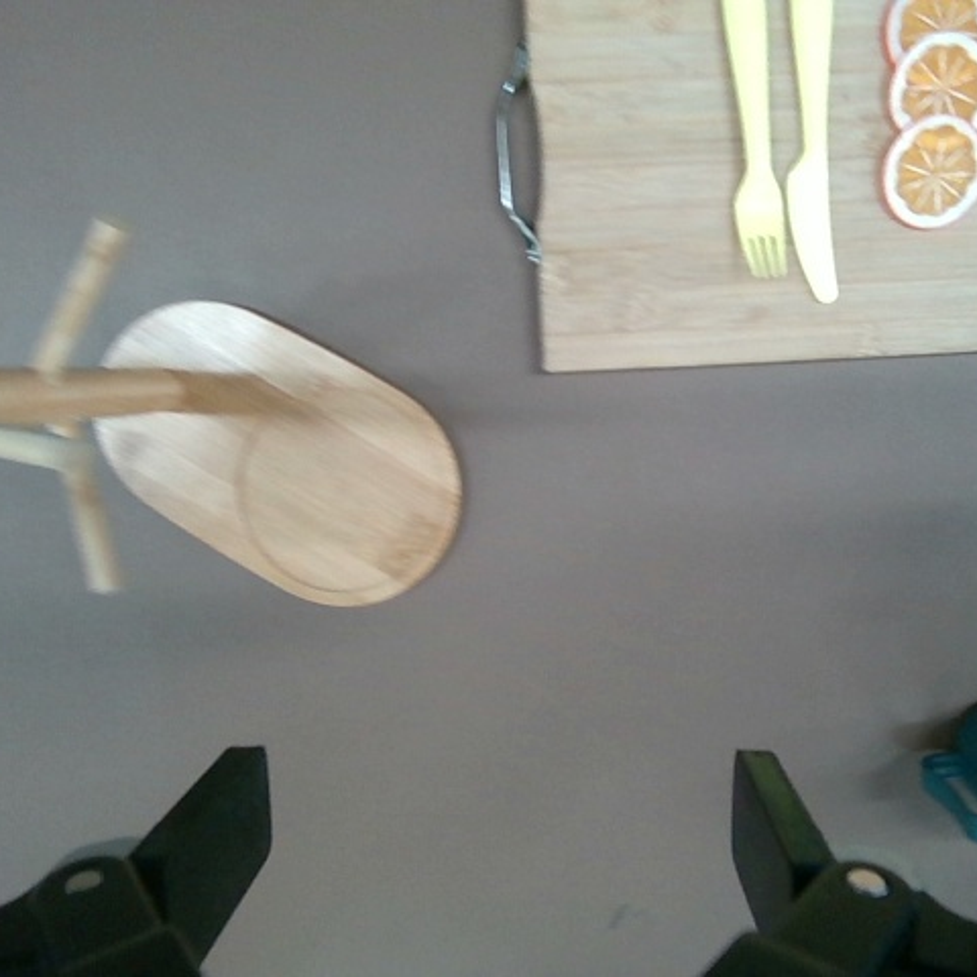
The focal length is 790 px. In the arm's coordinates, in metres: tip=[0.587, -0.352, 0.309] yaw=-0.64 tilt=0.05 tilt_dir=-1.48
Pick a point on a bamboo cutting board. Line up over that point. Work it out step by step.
Bamboo cutting board: at (646, 283)
Going straight down, the gripper lands at: (517, 536)
Gap right in the picture ≈ 0.075 m
Gap up in the picture ≈ 0.146 m
Picture right, in the arm's axes = (cos(yaw), sin(yaw)) = (cos(-0.64), sin(-0.64)) = (0.802, -0.597)
Picture up, in the arm's axes = (-sin(yaw), cos(yaw)) = (0.597, 0.802)
Move = gap right * picture right + gap up * picture up = 0.075 * (0.802, -0.597) + 0.146 * (0.597, 0.802) = (0.147, 0.072) m
Target = tip + move = (0.587, -0.352) + (0.147, 0.072) = (0.734, -0.280) m
Distance to move = sqrt(0.147^2 + 0.072^2) = 0.164 m
Lined up before the move (within 0.02 m)? 0.164 >= 0.02, so no
